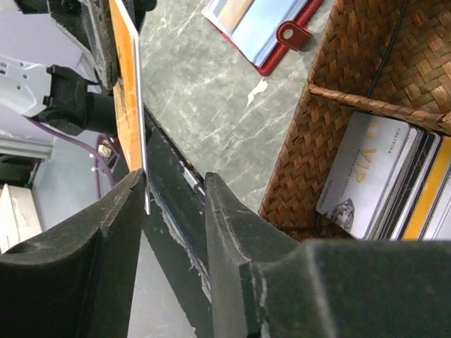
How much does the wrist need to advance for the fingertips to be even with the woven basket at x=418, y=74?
About 123 millimeters.
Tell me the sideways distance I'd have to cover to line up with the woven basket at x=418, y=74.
Right by 173 millimeters.
